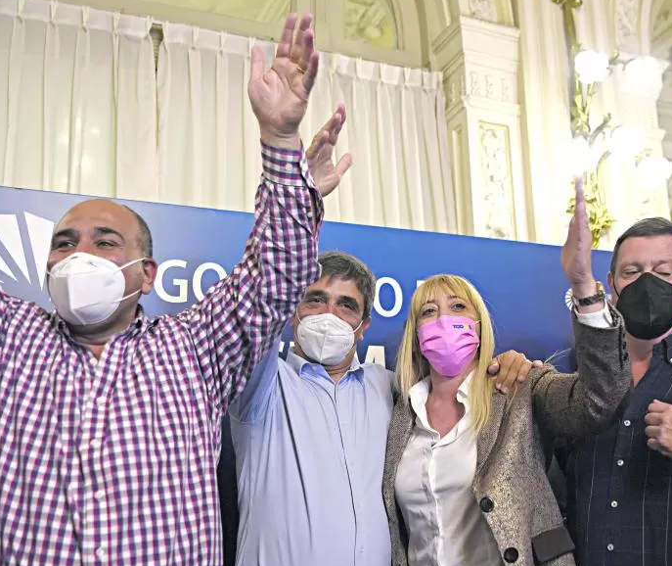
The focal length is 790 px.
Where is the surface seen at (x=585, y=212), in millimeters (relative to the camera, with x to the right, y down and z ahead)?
(510, -144, 1646)

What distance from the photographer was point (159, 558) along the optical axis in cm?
133

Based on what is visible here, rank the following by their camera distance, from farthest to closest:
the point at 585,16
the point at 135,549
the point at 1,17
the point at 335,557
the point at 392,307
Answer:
the point at 585,16
the point at 1,17
the point at 392,307
the point at 335,557
the point at 135,549

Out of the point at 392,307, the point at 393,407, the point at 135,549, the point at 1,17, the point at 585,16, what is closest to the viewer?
the point at 135,549

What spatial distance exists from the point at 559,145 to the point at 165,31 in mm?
2408

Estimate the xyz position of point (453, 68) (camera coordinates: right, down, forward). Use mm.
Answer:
(725, -1326, 5004)

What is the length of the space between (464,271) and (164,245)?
961mm

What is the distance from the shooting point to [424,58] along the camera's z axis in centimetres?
527

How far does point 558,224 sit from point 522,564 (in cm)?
336

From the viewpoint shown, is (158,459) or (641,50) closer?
(158,459)

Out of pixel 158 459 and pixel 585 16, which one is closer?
pixel 158 459

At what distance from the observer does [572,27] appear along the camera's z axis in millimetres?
5099

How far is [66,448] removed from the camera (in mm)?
1353

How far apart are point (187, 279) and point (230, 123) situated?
2483 mm

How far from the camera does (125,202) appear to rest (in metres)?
2.19

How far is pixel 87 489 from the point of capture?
133 cm

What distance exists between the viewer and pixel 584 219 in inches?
64.6

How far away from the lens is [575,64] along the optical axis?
478 centimetres

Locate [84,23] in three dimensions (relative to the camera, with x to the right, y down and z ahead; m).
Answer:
(-1.38, -1.42, 4.38)

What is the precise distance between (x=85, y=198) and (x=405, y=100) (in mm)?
3218

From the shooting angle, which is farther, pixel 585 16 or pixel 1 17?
pixel 585 16

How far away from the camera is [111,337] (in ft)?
5.05

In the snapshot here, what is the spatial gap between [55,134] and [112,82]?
0.45 meters
